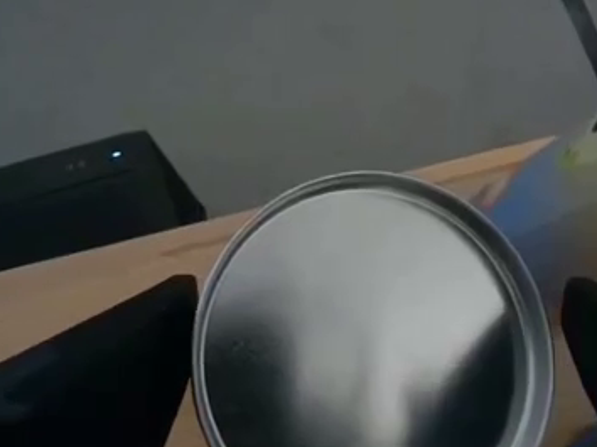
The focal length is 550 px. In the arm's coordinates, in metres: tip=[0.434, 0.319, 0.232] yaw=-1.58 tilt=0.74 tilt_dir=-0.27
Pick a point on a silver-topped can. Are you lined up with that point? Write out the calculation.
Silver-topped can: pixel (373, 339)
Where the gripper would land if lowered straight down: (388, 312)
Gap right in the image ≈ -0.003 m
Gap up in the image ≈ -0.005 m
Image right, in the arm's axes = (cos(yaw), sin(yaw)) = (cos(-1.58), sin(-1.58)) = (-0.009, -1.000)
Image up, in the arm's axes = (-sin(yaw), cos(yaw)) = (1.000, -0.009)
Move = gap right × image right + gap up × image up = -0.003 × (-0.009, -1.000) + (-0.005) × (1.000, -0.009) = (-0.005, 0.003) m
Goal = tip + move = (0.434, 0.319) + (-0.005, 0.003) = (0.429, 0.322) m
Length of the move = √((-0.005)² + 0.003²) = 0.006 m
Lined up (within 0.02 m)? 0.006 < 0.02, so yes
